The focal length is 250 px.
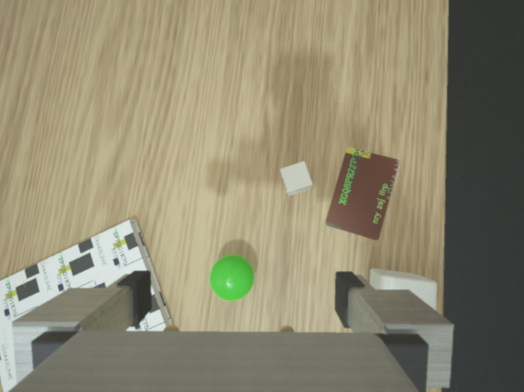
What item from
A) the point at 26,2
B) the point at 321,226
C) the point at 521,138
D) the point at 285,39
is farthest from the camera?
the point at 521,138

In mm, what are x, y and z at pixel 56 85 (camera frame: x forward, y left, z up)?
(324, 266, 143)

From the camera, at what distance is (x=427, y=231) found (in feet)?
0.809

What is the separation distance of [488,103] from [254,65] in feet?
3.625

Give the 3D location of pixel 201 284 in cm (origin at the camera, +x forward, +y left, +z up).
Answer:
(26.7, 6.4, -9.4)

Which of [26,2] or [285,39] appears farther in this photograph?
[26,2]

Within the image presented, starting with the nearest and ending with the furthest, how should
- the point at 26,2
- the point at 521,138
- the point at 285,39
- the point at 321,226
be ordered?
the point at 321,226, the point at 285,39, the point at 26,2, the point at 521,138

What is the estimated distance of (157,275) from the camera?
274 millimetres

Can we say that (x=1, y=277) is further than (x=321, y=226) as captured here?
Yes

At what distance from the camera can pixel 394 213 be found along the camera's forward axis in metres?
0.252

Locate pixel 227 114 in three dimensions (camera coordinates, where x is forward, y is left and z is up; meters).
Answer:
(0.289, 0.040, 0.094)

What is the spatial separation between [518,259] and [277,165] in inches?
42.80

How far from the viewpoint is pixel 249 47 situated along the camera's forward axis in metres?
0.297

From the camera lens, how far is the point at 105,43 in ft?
1.059

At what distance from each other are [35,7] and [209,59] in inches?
10.68

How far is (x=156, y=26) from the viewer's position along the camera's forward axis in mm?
316

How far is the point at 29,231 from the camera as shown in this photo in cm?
30.0

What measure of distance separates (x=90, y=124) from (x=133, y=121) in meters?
0.057

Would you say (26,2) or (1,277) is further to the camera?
(26,2)

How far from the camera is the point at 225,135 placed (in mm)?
286

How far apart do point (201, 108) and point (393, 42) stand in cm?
22.5

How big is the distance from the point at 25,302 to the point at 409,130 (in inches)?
17.80

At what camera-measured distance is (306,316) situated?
0.250 meters
